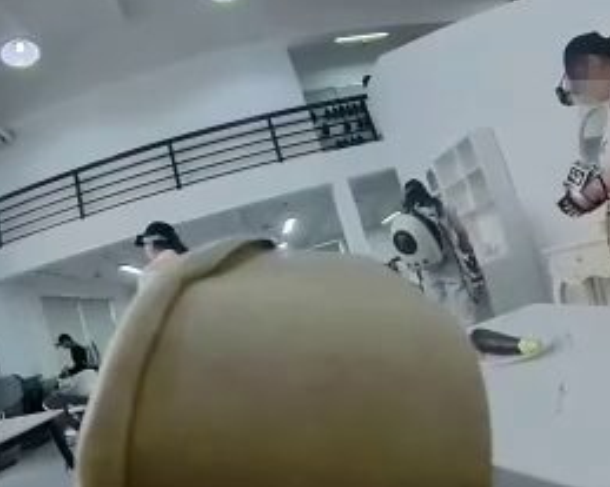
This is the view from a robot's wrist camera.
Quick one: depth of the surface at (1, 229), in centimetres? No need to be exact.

435 centimetres or so.

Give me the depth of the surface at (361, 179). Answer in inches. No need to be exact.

The depth is 196 inches.

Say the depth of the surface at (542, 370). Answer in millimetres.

Depth: 443 millimetres.

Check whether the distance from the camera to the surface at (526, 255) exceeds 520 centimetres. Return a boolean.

False

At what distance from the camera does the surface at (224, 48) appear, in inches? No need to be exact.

The surface at (224, 48) sits about 198 inches away.

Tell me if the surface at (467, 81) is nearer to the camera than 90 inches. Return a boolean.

False

